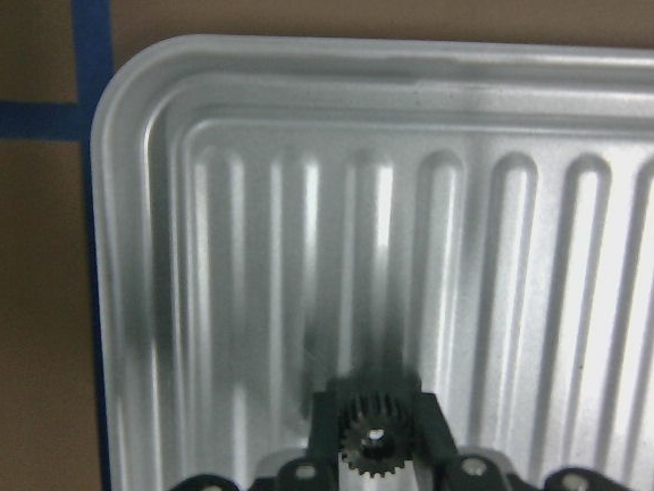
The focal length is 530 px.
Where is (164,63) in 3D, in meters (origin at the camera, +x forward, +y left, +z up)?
(0.134, 0.041, 0.046)

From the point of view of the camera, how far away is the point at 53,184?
14.8 centimetres

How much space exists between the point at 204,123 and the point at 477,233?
8.1 centimetres

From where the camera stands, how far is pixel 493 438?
0.533ft

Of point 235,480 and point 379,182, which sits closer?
point 379,182

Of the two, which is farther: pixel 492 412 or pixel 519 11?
pixel 492 412

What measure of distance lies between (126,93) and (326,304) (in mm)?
77

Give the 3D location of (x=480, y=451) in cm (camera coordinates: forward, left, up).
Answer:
(16.3, -4.7, -6.4)

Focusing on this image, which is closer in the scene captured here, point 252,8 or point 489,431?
point 252,8

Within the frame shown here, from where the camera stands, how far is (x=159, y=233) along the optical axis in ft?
0.485

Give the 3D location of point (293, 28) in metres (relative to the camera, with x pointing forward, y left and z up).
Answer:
(0.139, 0.009, 0.057)

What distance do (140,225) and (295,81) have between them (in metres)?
0.058

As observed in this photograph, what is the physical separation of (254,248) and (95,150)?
48 millimetres

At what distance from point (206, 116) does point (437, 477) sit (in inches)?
4.12

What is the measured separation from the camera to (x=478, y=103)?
14.0cm

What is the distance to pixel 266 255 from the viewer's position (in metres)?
0.150

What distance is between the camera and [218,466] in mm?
165

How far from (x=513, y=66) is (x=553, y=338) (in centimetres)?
7.8

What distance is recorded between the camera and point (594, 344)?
0.510 feet

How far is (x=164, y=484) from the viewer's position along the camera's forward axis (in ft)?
0.544

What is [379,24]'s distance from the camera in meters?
0.139
